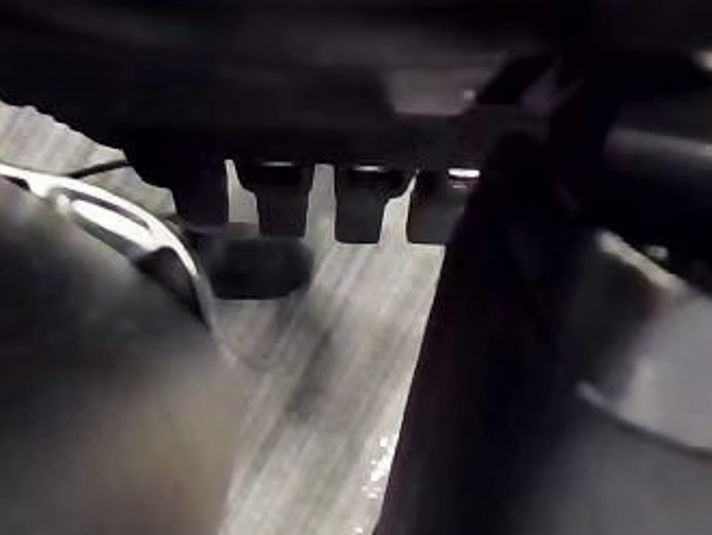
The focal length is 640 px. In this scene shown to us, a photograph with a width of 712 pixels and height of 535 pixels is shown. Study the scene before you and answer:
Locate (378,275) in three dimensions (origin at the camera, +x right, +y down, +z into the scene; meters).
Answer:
(0.022, 0.008, 0.613)

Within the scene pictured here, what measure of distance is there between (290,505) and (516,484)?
0.60m

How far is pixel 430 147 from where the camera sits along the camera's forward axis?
81 mm

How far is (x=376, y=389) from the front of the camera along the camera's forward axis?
2.020ft

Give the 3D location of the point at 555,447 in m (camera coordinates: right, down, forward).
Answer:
(0.017, 0.015, 0.054)

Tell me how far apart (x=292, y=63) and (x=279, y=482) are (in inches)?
23.58

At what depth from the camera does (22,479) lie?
110 millimetres

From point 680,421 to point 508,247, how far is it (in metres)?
0.02

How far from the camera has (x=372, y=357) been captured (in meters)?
0.61

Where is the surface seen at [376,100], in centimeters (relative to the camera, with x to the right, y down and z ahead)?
(0.2, -1.6, 6.3)

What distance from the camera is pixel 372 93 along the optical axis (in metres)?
0.06

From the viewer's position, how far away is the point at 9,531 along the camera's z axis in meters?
0.10

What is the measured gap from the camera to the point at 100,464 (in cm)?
13.0

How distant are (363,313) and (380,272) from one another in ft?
0.14

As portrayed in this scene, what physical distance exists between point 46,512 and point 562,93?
0.11 m

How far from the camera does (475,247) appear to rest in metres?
0.07

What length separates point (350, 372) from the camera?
2.013 feet
